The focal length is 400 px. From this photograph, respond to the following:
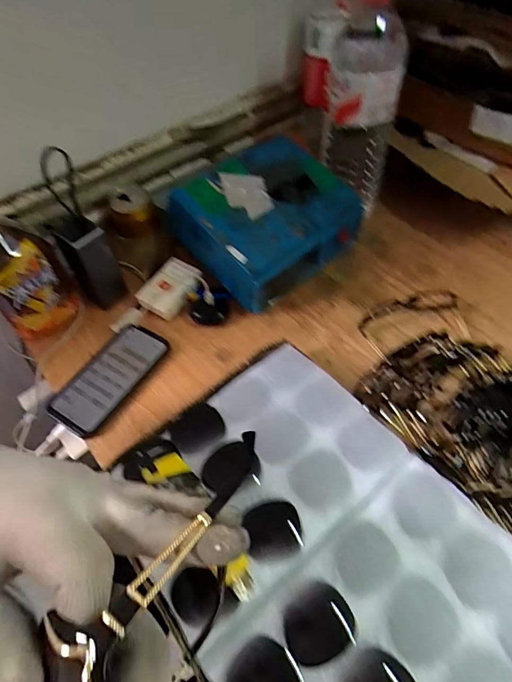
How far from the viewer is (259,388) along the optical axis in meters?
0.453

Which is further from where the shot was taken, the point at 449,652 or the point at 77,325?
the point at 77,325

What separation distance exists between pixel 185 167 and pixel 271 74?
376mm

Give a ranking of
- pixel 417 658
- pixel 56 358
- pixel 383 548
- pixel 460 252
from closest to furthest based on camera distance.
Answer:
pixel 417 658 → pixel 383 548 → pixel 56 358 → pixel 460 252

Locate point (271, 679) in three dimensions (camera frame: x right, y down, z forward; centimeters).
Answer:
(1.3, 28.9, 34.2)

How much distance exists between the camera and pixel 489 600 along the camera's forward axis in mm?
333

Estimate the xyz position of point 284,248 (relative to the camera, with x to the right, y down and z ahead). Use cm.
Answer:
(3.8, -12.4, 53.2)

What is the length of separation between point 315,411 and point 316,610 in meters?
0.183

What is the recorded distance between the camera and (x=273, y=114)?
2.451 ft

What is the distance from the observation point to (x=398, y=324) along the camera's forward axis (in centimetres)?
57.5

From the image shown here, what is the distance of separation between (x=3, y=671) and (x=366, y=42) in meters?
0.708

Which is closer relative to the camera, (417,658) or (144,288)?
(417,658)

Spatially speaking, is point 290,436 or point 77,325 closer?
point 290,436

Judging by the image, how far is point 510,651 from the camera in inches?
12.35

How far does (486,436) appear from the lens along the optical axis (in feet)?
1.431

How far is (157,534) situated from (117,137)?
0.601m

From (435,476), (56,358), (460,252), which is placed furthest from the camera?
(460,252)

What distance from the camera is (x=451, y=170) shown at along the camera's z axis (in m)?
0.690

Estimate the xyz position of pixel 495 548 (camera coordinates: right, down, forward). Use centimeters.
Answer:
(21.4, 18.6, 35.7)

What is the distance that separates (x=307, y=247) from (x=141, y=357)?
277mm

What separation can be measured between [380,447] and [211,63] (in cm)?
47.7

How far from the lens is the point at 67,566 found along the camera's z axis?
157 millimetres

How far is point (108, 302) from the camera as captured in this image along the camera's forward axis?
2.065 feet
